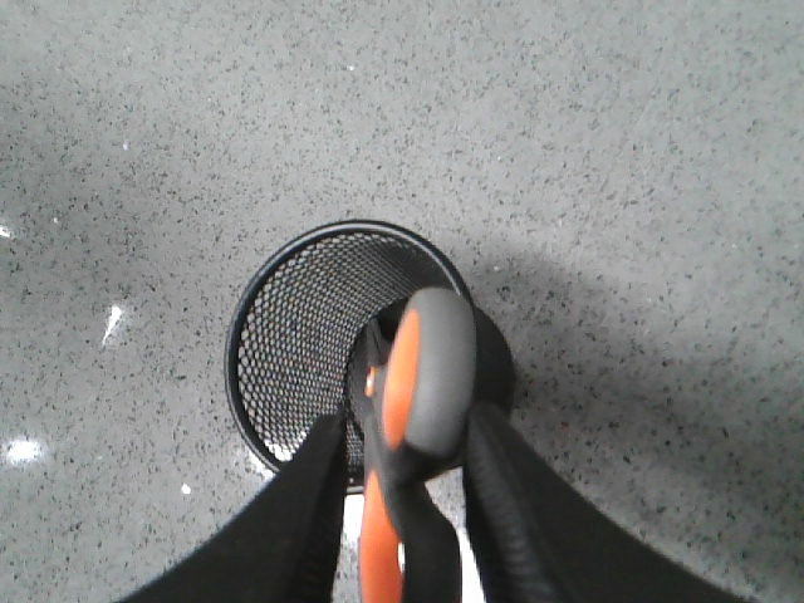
Tell me the horizontal and vertical moves to align the end effector with the handles at column 434, row 364.
=> Right 0.004 meters and up 0.024 meters.
